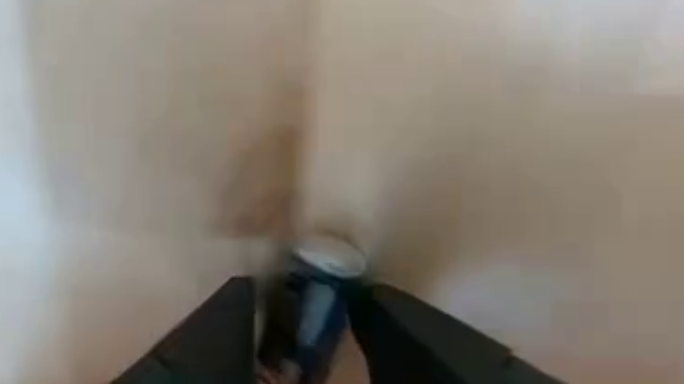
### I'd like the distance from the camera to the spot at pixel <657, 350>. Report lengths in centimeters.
Around 10.2 cm.

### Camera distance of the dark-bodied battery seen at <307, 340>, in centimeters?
Roughly 9.4 cm.

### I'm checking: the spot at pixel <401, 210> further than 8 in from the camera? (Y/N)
N

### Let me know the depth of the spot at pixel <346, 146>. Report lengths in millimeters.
Maybe 83 mm.

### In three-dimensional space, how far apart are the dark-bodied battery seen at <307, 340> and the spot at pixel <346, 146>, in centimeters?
That's roughly 3.2 cm.

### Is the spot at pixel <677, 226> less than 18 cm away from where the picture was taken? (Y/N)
Y

